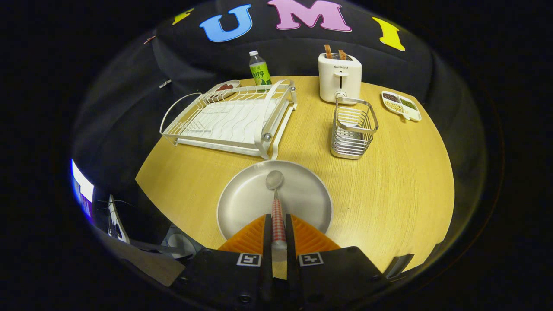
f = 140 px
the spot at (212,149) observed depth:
36.9 centimeters
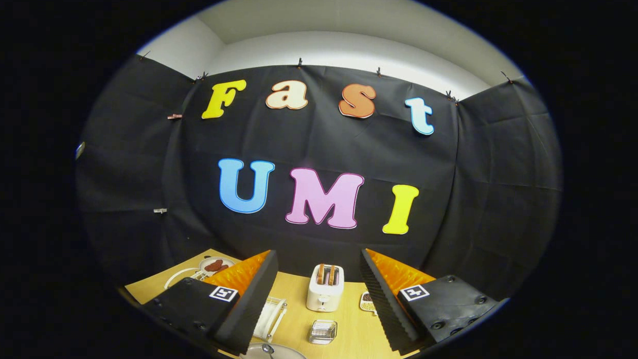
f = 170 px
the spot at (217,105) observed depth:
85.1 centimeters
